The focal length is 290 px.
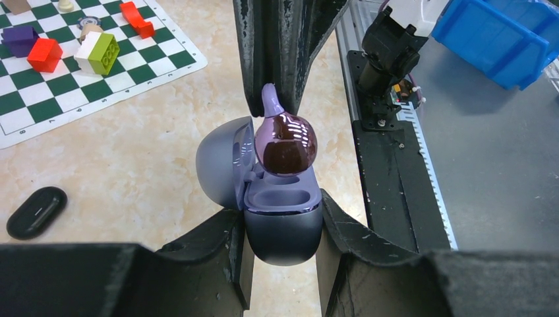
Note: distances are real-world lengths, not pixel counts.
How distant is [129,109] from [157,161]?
0.352 feet

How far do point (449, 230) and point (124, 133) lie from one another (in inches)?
20.10

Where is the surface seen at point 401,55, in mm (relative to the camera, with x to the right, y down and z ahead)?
(175, -153, 422)

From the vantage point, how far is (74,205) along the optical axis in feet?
1.19

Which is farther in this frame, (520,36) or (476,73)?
(476,73)

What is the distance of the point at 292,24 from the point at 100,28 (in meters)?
0.57

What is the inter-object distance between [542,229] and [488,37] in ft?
1.26

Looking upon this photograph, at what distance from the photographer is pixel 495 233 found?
0.44 meters

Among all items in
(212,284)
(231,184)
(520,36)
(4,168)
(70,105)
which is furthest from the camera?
(520,36)

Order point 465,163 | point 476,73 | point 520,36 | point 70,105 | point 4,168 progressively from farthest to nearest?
point 476,73 > point 520,36 > point 465,163 > point 70,105 > point 4,168

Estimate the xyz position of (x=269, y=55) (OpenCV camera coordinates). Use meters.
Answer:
(-0.004, -0.030, 0.083)

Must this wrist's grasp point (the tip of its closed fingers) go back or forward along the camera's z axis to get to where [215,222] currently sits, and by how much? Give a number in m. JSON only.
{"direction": "back", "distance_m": 0.054}

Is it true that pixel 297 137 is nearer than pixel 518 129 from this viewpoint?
Yes

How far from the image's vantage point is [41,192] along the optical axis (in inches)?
13.54

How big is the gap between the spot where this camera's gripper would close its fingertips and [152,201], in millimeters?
295

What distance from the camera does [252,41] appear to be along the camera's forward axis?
0.08 meters

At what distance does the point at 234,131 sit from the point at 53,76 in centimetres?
51.0

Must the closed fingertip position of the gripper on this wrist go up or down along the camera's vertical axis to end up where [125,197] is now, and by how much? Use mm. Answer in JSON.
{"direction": "down", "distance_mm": 32}

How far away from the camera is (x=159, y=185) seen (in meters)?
0.39

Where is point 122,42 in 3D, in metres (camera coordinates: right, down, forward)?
(-0.293, -0.209, 0.511)

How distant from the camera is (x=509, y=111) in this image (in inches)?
22.99

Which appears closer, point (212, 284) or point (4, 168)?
point (212, 284)

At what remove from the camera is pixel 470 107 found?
57.1cm

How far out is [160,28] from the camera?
21.45 inches

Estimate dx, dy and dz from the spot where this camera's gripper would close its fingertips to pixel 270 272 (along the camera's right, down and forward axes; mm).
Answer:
(-17, 126, 213)

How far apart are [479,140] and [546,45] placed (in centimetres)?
20.9

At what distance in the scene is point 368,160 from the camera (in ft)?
1.54
